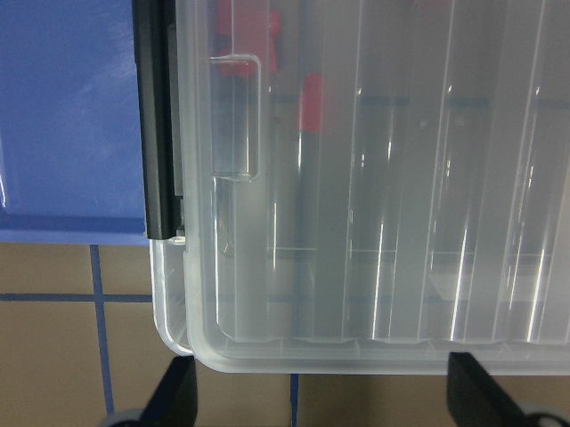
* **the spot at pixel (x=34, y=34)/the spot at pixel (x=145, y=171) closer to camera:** the spot at pixel (x=145, y=171)
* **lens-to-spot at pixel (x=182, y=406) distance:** 127 mm
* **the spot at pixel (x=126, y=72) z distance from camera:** 436 mm
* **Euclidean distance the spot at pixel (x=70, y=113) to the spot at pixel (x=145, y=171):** 220 mm
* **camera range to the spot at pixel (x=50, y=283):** 497 mm
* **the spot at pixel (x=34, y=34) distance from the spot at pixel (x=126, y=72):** 99 mm
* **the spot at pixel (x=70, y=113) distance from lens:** 445 mm
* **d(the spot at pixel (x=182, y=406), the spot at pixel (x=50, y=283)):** 449 mm
